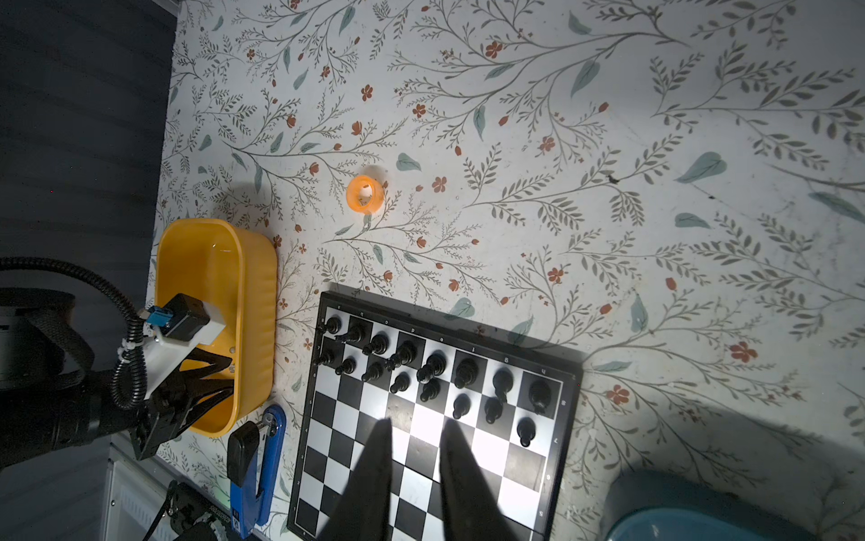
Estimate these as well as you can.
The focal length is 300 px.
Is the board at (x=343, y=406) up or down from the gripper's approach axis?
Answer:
down
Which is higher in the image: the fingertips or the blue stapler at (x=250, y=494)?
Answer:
the fingertips
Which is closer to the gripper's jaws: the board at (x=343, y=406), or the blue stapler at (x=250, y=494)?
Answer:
the board
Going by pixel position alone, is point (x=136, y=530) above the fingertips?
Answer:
no
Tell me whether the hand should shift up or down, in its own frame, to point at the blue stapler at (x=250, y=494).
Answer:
down
